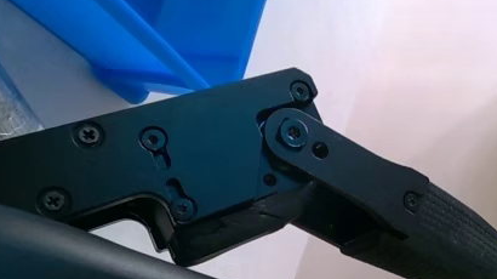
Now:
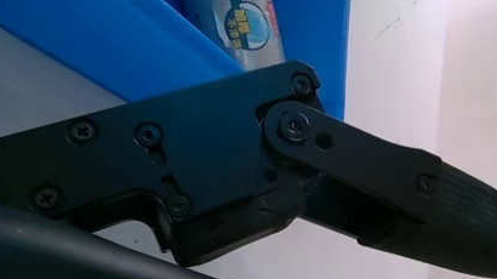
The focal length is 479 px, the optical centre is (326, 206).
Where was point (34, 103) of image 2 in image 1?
out of view
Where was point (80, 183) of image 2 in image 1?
on the gripper
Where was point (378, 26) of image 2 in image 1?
out of view
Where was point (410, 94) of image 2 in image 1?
[341, 48]
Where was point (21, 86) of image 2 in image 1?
out of view
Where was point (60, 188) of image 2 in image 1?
on the gripper
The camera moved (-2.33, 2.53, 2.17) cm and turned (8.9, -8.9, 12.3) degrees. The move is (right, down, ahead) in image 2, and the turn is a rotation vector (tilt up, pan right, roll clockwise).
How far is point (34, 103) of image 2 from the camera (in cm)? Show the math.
Same point in image 1: out of view, so can't triangulate
Estimated depth ~ 18.1 cm
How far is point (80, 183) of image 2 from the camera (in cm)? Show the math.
Same point in image 1: it moves with the camera, so can't triangulate
Estimated depth ~ 7.5 cm
